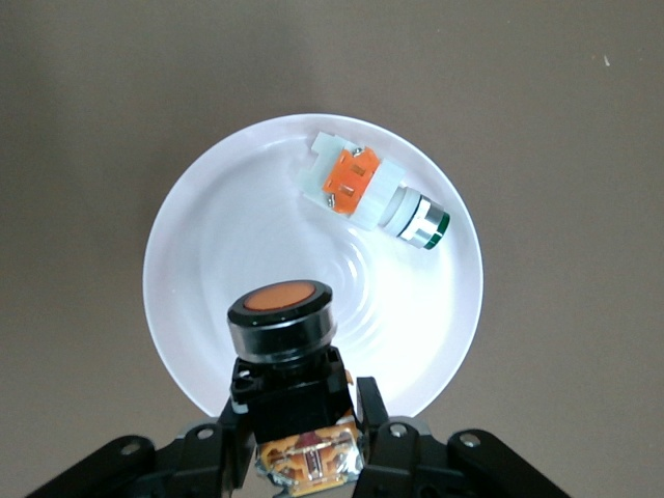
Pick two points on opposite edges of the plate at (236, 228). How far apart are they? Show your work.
Real span: about 18.2 cm
Opposite edges: (144, 263), (481, 265)
Apparent span = sqrt((481 - 144)^2 + (265 - 263)^2) = 337 px
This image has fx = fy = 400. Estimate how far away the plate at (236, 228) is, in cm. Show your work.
Depth = focal length * real span / apparent span = 400 * 18.2 / 337 = 21.6 cm
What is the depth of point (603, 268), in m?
0.246
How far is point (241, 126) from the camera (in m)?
0.225
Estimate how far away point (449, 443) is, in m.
0.107
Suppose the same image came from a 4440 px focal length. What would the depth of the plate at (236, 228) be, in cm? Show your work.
Depth = focal length * real span / apparent span = 4440 * 18.2 / 337 = 239.8 cm
